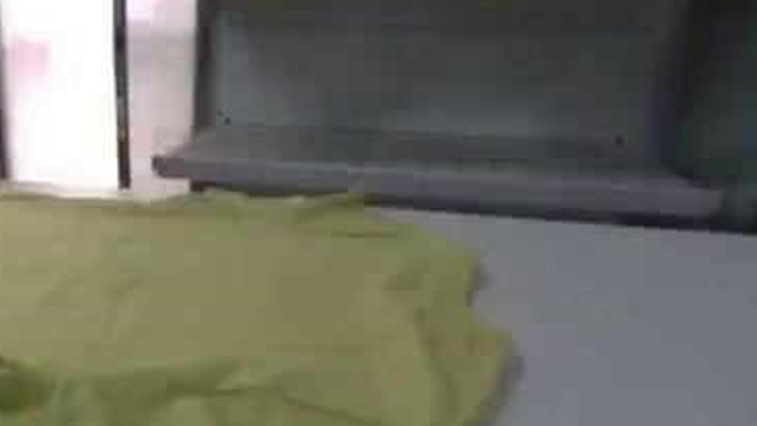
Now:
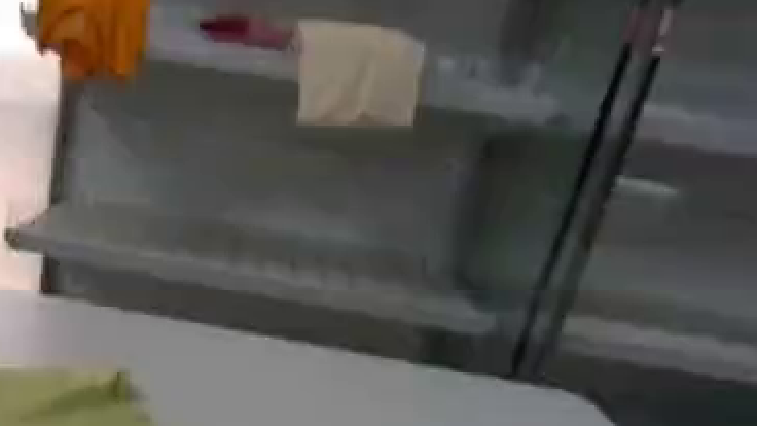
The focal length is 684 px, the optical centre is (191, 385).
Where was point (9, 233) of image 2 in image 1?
[156, 160]
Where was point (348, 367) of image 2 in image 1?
[553, 234]
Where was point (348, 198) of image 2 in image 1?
[522, 85]
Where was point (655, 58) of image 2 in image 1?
out of view
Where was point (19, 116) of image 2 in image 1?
[157, 50]
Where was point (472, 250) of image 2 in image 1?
[680, 126]
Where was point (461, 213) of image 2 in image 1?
[666, 83]
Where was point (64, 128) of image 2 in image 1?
[204, 52]
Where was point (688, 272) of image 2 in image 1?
out of view
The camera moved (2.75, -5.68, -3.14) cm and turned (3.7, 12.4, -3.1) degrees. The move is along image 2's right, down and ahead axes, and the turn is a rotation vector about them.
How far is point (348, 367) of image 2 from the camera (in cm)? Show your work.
Match in image 1: (553, 234)
Lens distortion: small
Corrected for the turn = (553, 234) rotated by (-3.7, -12.4, 3.1) degrees = (383, 305)
Parallax in y = 305 − 367 = -62 px
Pixels from centre = 305 − 385 = -80 px
Depth = (focal length × move down − pixels from centre × move ahead) / parallax = (684 × (-5.68) − (-80) × (-3.14)) / (-62) = (-3885.12 − 251.2) / (-62) = -4136.32 / (-62) = 66.7 cm
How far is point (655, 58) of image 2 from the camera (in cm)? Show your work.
Match in image 1: out of view, so can't triangulate
Estimated depth ≈ 96.2 cm
